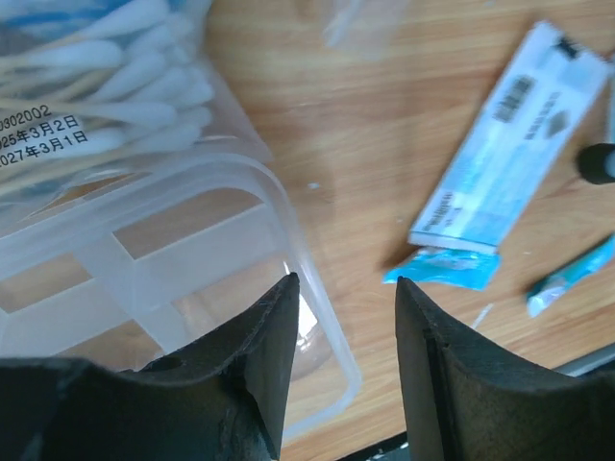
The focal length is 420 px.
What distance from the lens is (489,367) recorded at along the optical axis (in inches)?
2.69

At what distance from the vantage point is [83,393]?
34 mm

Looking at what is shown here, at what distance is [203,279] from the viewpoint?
0.169 metres

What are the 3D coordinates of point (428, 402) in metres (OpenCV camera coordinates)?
(0.024, 0.035, 0.081)

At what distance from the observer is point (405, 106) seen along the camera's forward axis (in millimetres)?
152

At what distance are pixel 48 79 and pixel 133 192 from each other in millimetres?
34

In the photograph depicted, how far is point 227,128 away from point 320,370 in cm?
15.0

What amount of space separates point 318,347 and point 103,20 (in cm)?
16.9

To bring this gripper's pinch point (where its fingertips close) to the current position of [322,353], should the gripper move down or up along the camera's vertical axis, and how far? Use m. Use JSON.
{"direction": "down", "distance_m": 0.048}

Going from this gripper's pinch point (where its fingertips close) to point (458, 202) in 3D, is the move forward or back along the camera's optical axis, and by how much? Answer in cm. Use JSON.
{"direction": "forward", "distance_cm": 3.5}

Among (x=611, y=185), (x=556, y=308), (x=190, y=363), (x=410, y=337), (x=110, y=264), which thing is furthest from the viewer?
(x=556, y=308)

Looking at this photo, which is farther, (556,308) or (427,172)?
(556,308)

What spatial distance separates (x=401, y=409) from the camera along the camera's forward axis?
292 mm

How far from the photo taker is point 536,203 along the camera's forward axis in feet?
0.679

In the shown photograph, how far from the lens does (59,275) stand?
14.9cm

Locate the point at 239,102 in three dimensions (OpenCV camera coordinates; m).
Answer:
(-0.021, -0.040, 0.134)

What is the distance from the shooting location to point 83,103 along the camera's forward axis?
0.358 ft

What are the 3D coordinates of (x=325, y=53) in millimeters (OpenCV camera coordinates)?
(6, -56, 132)

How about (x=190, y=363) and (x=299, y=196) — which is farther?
(x=299, y=196)

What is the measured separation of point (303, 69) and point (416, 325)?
8.7 centimetres

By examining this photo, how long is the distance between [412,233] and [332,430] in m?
0.164

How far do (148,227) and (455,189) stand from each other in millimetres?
125

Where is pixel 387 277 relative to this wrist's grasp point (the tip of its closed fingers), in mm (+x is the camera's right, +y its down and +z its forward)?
(25, 3, 47)

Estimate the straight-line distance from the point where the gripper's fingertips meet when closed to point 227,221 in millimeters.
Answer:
49

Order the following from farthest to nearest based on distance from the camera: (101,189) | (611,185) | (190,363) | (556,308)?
1. (556,308)
2. (611,185)
3. (101,189)
4. (190,363)

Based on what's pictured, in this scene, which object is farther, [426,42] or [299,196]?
[299,196]

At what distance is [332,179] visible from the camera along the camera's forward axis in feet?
0.527
